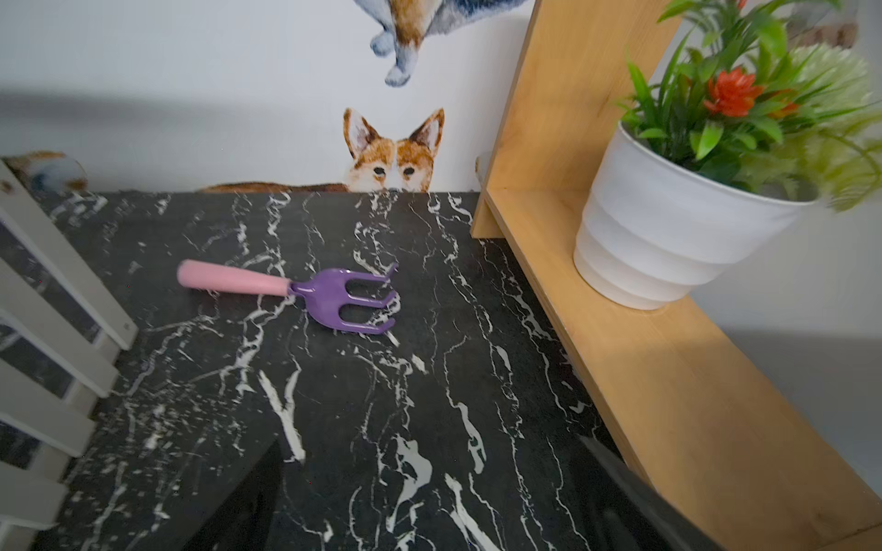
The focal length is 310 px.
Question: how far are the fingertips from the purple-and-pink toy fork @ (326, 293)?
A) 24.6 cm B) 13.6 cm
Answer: A

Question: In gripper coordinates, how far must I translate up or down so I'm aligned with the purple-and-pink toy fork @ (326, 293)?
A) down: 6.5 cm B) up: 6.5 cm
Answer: A

